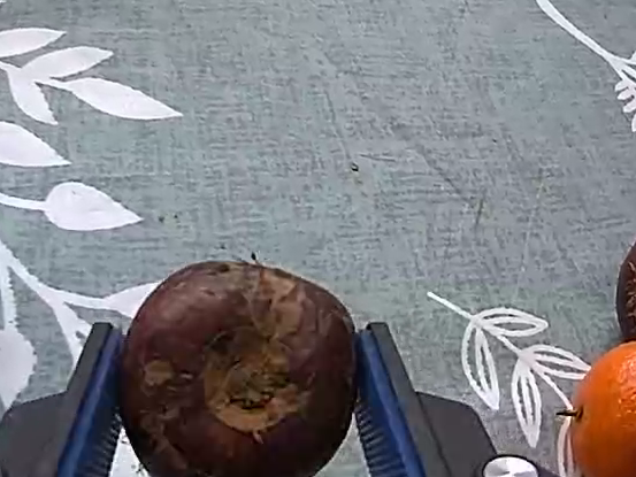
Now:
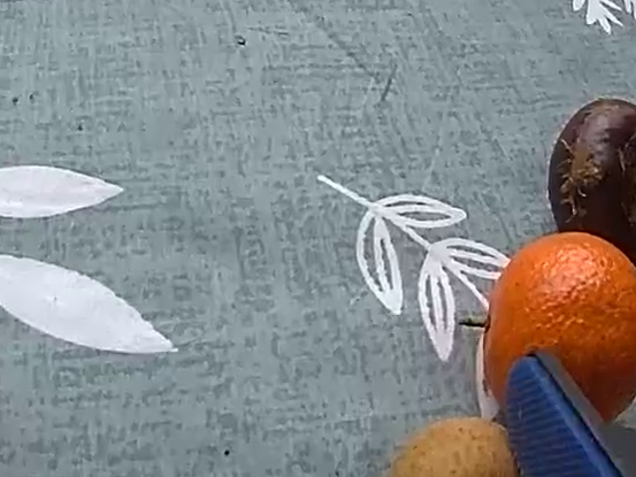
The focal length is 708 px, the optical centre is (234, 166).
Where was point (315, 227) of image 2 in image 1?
[428, 336]
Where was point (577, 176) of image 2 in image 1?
out of view
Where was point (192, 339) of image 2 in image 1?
hidden
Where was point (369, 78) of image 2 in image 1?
[465, 203]
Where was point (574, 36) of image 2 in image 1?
[633, 157]
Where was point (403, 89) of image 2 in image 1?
[492, 212]
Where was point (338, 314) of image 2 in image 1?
hidden
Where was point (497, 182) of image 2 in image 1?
[572, 294]
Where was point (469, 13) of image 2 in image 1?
[545, 138]
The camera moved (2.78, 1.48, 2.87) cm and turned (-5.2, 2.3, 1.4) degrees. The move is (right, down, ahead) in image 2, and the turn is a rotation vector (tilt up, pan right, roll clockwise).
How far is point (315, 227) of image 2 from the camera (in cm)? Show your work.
In image 1: (428, 336)
Lens distortion: too large to triangulate
Depth ≈ 16.2 cm
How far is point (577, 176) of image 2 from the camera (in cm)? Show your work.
In image 1: out of view, so can't triangulate
Depth ≈ 14.9 cm
